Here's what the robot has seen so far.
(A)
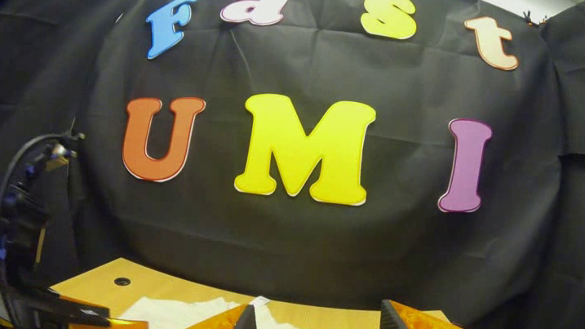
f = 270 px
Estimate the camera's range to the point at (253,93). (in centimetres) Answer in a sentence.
In camera coordinates, the point at (253,93) has a depth of 72.8 centimetres.
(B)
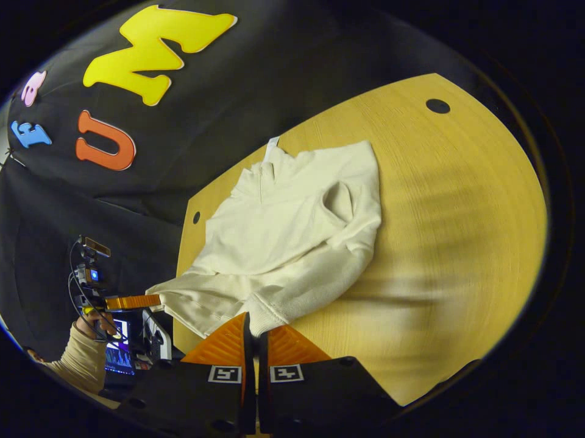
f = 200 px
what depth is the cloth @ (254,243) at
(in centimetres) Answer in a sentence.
The estimated depth of the cloth @ (254,243) from the camera is 41.1 centimetres.
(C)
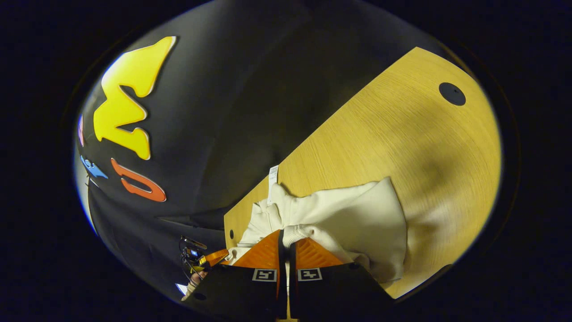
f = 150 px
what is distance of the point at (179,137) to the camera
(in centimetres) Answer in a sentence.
Looking through the camera, the point at (179,137) is about 26.6 centimetres away.
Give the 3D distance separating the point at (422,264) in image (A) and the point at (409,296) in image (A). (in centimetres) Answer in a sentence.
The real-world distance between the point at (422,264) in image (A) and the point at (409,296) in image (A) is approximately 12.6 centimetres.
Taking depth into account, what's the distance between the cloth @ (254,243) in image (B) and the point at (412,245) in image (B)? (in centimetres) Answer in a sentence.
The straight-line distance between the cloth @ (254,243) in image (B) and the point at (412,245) in image (B) is 30.9 centimetres.
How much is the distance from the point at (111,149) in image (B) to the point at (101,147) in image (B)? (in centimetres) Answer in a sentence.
The point at (101,147) in image (B) lies at a distance from the point at (111,149) in image (B) of about 4.9 centimetres.
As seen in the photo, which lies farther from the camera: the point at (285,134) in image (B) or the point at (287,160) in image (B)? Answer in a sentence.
Of the point at (285,134) in image (B) and the point at (287,160) in image (B), the camera is farther from the point at (285,134) in image (B).
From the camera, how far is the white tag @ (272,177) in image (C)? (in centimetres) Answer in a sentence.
Measured from the camera, the white tag @ (272,177) in image (C) is 39.5 centimetres away.
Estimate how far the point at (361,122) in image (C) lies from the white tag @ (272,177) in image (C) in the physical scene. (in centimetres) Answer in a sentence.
The distance separating the white tag @ (272,177) in image (C) and the point at (361,122) in image (C) is roughly 27.4 centimetres.
